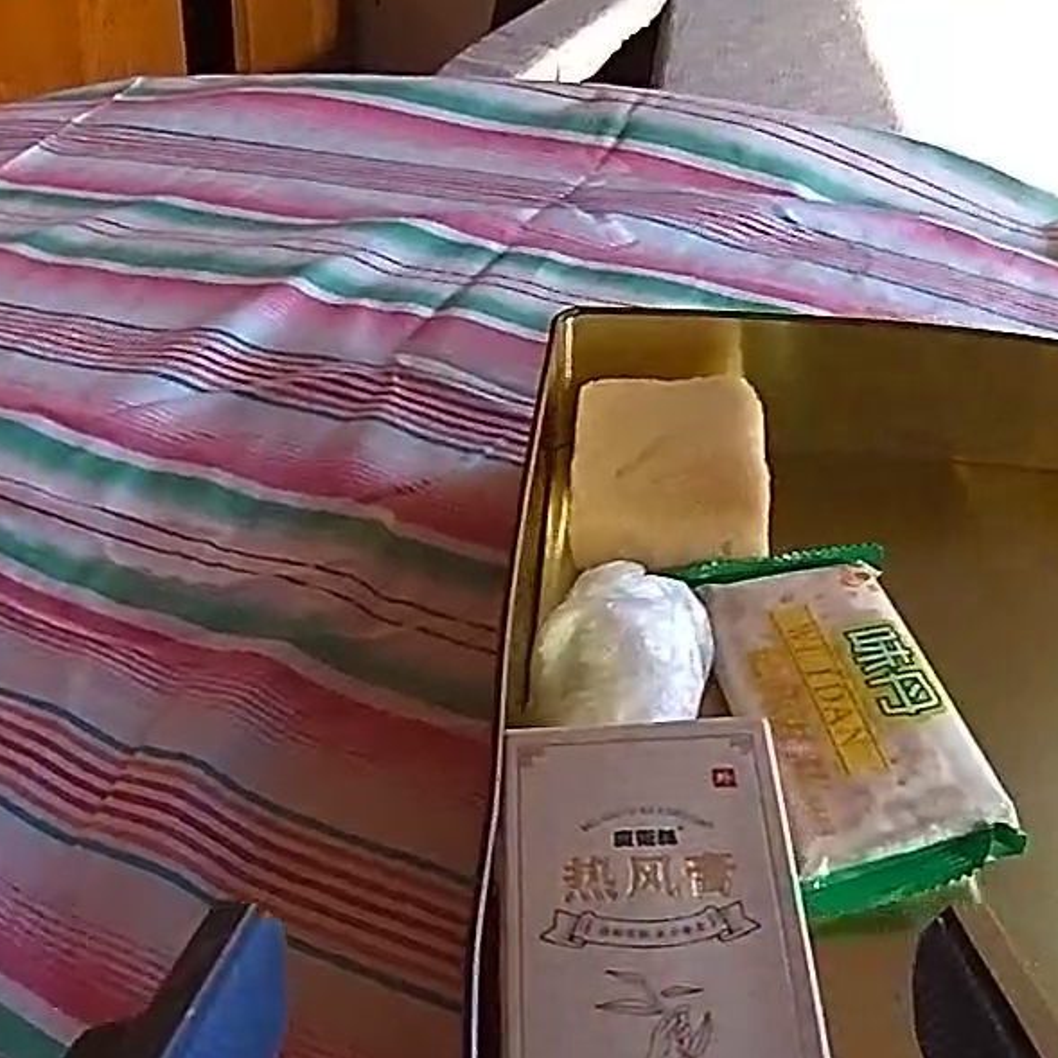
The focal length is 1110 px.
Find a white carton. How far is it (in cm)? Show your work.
Pixel: (669, 976)
Endpoints: (499, 1014), (818, 975)
Apparent size = √((818 − 499)² + (1014 − 975)²) = 321 px
Actual size ≈ 5.2 cm
Distance = focal length × actual size / apparent size = 1110 × 5.2 / 321 = 18.0 cm
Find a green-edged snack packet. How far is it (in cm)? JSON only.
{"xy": [866, 742], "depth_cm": 24.9}
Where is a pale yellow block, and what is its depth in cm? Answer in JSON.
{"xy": [672, 467], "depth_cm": 30.1}
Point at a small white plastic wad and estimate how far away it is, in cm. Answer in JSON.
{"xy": [624, 647], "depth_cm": 25.0}
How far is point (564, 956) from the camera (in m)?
0.18
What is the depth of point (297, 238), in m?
0.46
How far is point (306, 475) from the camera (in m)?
0.35
